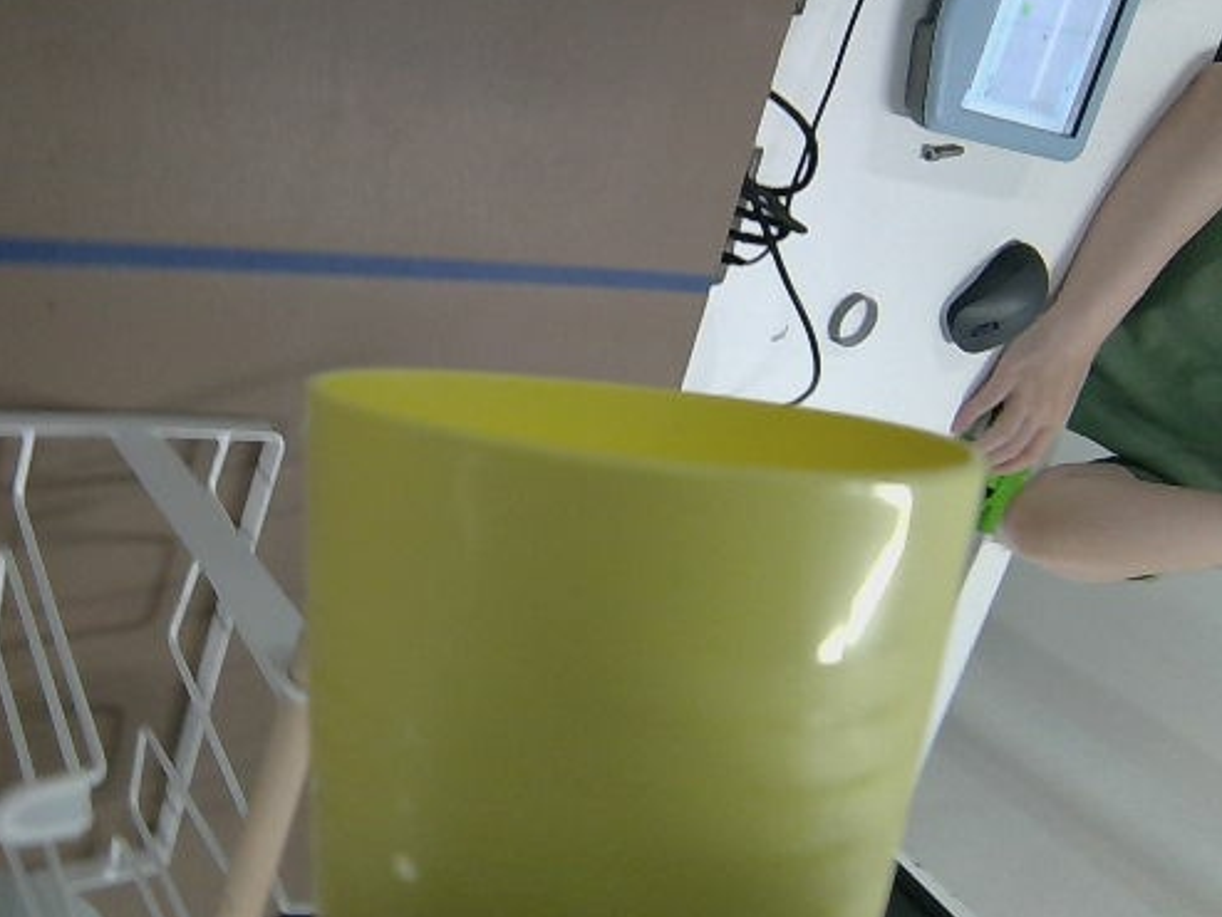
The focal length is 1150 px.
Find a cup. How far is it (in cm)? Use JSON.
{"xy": [633, 665], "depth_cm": 11.0}
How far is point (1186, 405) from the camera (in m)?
1.050
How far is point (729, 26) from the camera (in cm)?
54.6
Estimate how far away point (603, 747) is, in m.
0.112
